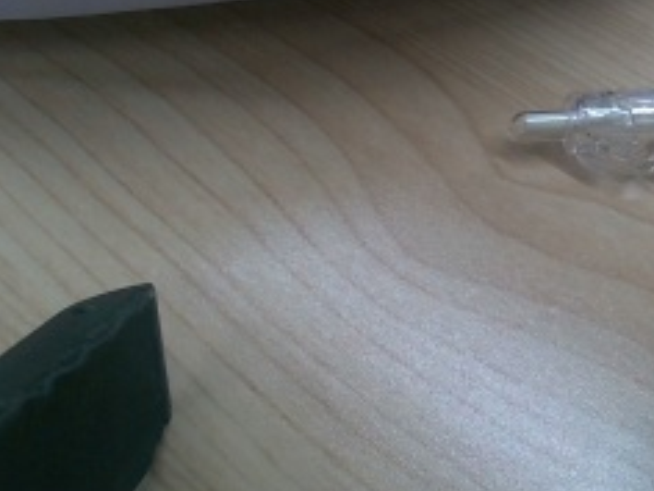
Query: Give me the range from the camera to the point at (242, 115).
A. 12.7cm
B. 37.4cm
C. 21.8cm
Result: A
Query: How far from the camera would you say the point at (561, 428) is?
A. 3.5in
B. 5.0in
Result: A
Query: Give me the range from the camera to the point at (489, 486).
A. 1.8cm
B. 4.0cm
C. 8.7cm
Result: C
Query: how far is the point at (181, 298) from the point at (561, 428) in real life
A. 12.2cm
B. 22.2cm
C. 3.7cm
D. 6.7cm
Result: D
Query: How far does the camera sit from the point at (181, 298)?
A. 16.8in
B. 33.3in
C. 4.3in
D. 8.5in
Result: C
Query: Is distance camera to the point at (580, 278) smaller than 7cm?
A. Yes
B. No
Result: B
